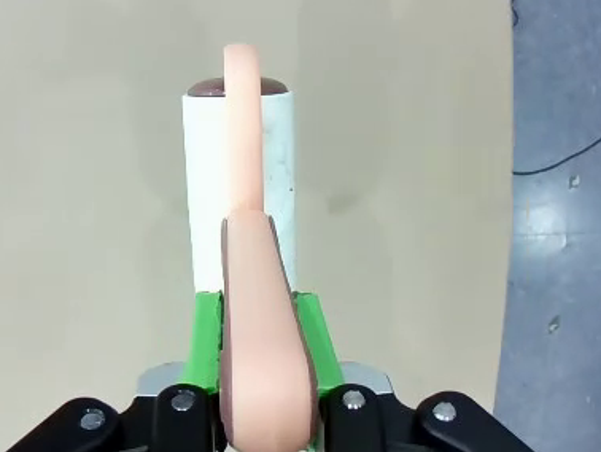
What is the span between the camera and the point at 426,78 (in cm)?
33.0

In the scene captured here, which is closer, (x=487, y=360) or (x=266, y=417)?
(x=266, y=417)

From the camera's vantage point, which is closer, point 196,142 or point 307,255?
point 196,142

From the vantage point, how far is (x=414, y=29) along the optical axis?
0.324m

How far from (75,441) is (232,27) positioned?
11.38 inches

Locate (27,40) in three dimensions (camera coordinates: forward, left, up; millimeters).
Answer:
(351, 187, 125)

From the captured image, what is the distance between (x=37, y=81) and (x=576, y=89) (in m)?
1.145

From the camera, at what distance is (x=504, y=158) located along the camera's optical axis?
0.336 meters

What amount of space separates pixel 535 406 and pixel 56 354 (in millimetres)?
1274

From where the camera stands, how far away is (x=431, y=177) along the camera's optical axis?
1.127 feet

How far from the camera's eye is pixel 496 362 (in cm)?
36.7

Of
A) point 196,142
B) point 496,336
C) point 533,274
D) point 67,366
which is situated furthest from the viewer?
point 533,274

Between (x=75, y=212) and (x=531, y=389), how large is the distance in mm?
1277

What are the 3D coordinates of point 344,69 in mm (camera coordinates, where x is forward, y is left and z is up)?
(334, -27, 93)

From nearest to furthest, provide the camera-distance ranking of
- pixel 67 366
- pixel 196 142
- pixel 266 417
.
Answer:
pixel 266 417 → pixel 196 142 → pixel 67 366

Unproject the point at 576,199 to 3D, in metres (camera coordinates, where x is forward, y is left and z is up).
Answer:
(1.214, -0.629, 0.051)

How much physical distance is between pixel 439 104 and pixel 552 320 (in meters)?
1.127

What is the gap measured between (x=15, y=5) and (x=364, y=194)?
272 millimetres

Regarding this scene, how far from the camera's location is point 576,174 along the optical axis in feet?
3.940

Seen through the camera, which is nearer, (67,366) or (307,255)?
(307,255)

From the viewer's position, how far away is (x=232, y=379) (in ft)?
0.369

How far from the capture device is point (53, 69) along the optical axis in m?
0.353

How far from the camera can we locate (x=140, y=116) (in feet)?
1.162
